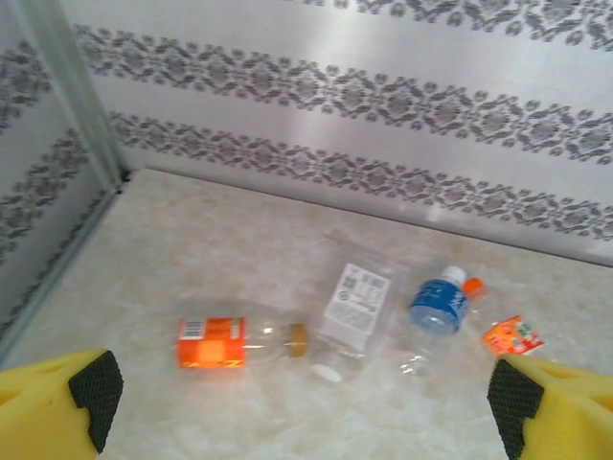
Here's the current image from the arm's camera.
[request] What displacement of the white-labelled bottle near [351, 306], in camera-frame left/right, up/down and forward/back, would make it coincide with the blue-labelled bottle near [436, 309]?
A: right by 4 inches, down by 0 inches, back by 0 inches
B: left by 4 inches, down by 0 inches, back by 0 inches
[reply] A
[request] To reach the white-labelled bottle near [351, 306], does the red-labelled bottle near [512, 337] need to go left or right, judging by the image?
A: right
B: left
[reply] B
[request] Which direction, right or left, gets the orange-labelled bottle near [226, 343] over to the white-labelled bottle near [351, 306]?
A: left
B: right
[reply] B
